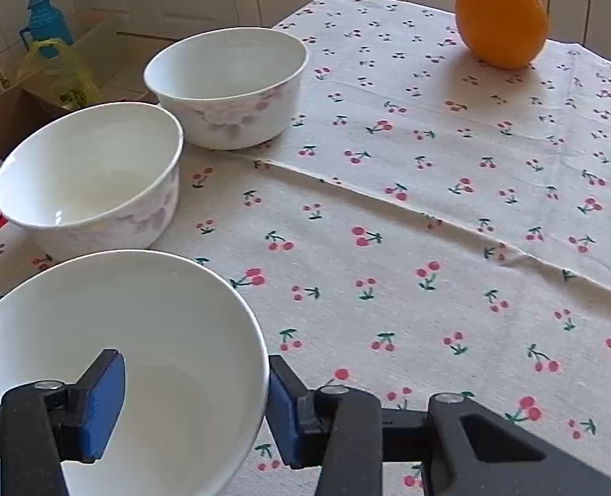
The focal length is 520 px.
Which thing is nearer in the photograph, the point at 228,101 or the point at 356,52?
the point at 228,101

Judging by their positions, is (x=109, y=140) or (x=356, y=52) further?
(x=356, y=52)

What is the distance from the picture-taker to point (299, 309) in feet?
0.83

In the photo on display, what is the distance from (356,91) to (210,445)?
304 mm

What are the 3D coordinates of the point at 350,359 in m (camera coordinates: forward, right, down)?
(0.232, 0.021, 0.050)

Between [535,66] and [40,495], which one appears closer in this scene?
[40,495]

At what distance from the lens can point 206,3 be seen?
1375mm

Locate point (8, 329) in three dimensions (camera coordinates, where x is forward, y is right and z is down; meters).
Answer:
(0.153, -0.098, 0.028)

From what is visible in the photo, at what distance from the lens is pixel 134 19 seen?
61.72 inches

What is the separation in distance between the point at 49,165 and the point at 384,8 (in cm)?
37.0

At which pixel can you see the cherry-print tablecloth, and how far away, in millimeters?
(455, 220), 286 millimeters

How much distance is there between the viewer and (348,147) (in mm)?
337

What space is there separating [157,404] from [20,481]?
106mm

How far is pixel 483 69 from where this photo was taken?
40.3 centimetres

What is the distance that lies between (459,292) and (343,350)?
0.07 meters

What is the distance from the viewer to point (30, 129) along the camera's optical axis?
3.205ft

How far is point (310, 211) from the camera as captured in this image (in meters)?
0.30

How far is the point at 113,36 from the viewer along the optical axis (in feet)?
5.19
